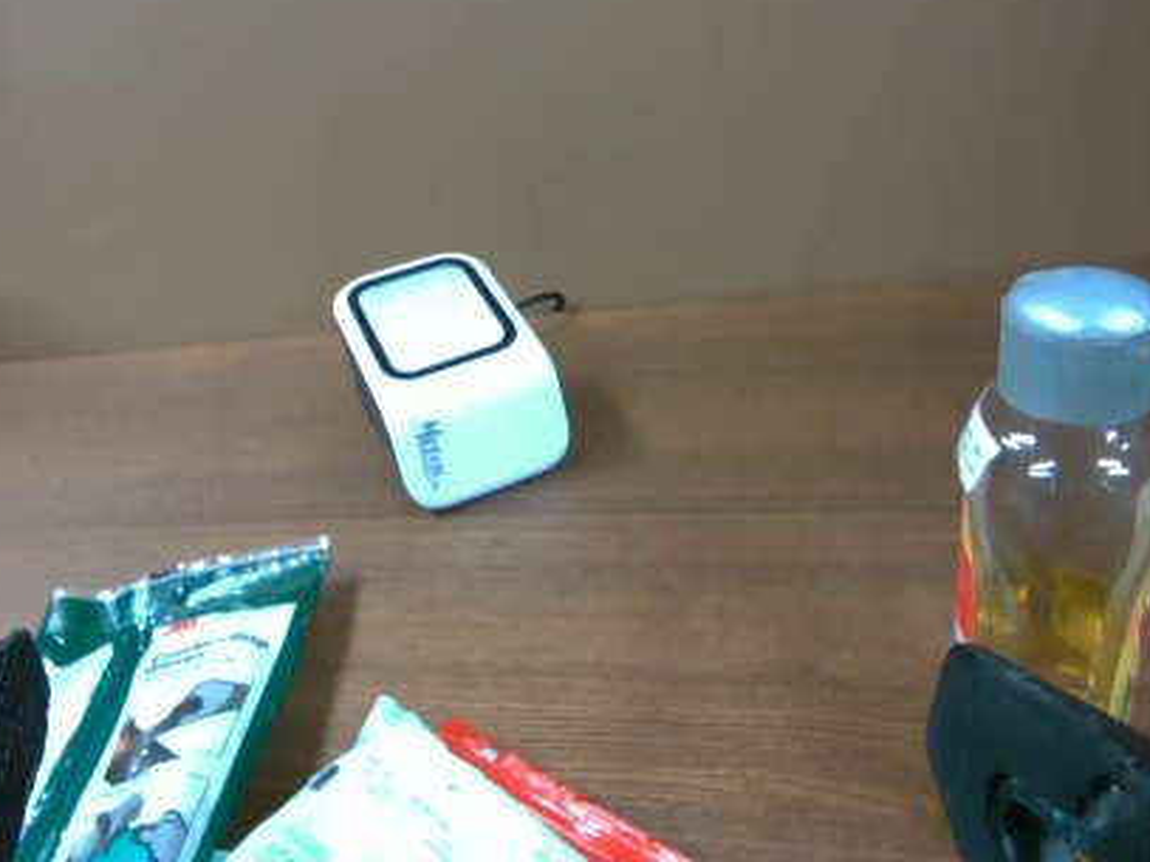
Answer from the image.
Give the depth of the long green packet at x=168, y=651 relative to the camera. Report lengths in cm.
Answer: 35.8
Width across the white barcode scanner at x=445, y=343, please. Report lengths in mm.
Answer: 90
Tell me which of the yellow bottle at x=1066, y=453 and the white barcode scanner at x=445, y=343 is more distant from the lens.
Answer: white barcode scanner
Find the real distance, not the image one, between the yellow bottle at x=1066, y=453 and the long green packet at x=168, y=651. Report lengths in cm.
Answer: 31.3
